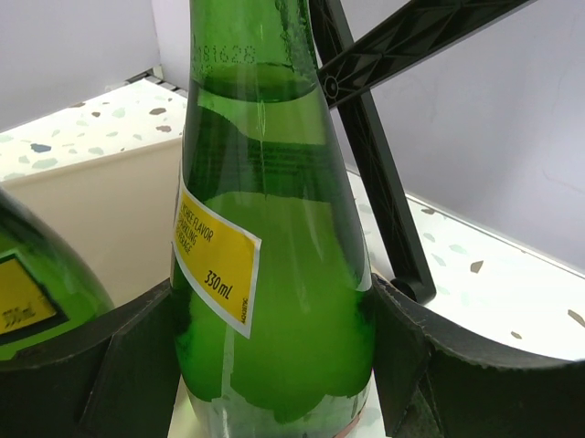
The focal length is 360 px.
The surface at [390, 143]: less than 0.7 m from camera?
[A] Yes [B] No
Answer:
[A]
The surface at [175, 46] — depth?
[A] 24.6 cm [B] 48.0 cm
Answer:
[B]
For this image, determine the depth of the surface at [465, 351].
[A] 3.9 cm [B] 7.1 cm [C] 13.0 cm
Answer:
[B]
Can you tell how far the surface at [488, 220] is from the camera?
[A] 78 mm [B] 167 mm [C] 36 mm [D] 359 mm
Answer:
[D]
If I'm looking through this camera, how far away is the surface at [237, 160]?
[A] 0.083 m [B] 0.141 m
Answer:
[A]
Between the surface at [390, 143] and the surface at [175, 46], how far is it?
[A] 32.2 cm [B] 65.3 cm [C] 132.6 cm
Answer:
[A]
